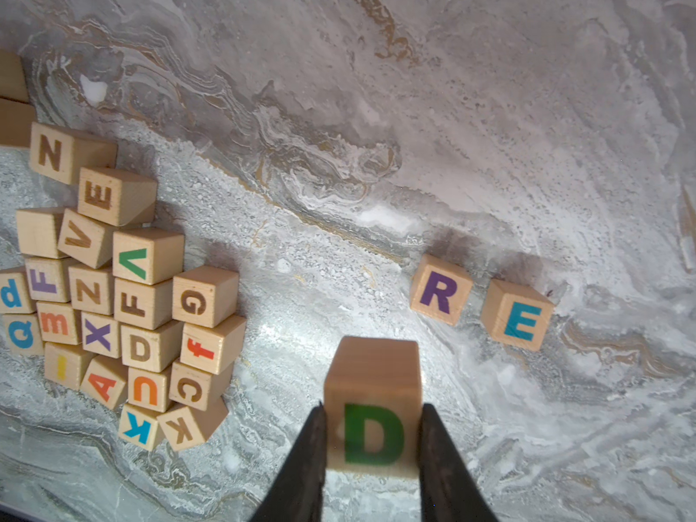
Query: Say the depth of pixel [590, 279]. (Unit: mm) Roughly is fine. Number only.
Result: 181
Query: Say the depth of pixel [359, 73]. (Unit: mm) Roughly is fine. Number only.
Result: 184
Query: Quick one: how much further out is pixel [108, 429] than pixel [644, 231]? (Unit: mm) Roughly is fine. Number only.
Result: 112
